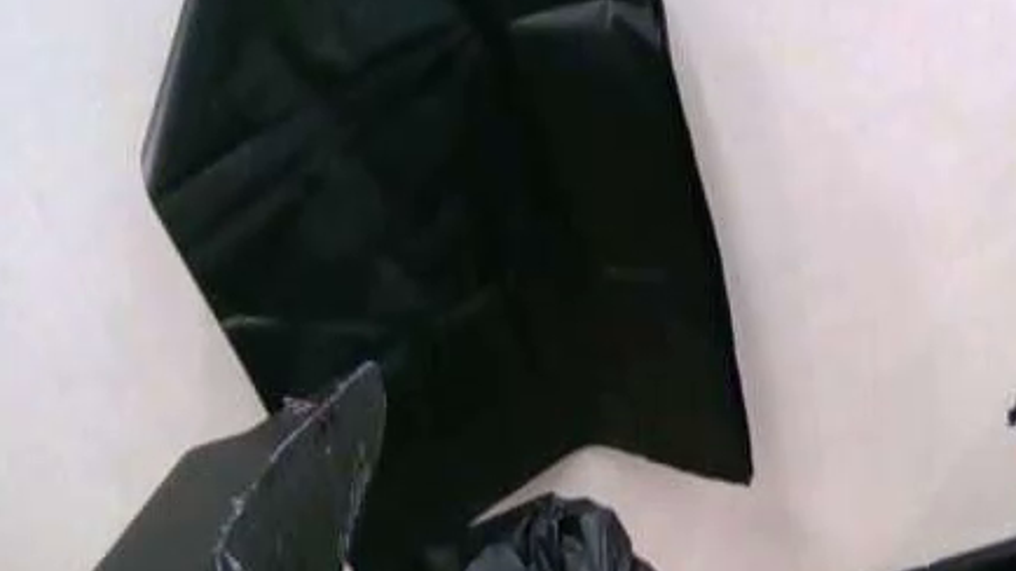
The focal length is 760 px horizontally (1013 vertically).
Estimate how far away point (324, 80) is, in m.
0.405
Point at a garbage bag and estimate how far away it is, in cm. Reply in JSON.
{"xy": [424, 169], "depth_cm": 44.0}
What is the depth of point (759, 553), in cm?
56.9
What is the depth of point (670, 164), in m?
0.386
